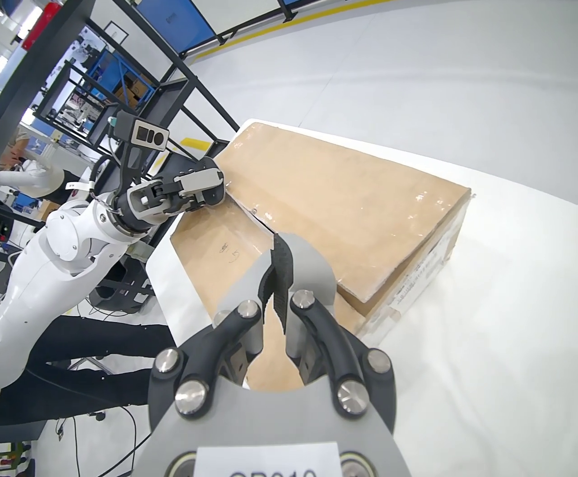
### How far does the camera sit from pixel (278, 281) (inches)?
About 4.3 in from the camera.

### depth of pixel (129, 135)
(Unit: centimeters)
Close to 27.3 cm.

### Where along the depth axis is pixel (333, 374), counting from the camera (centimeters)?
Roughly 6.2 cm.

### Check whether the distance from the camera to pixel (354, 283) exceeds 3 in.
Yes

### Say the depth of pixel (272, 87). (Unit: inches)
Estimated at 73.0 in.

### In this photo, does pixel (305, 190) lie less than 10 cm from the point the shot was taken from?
No

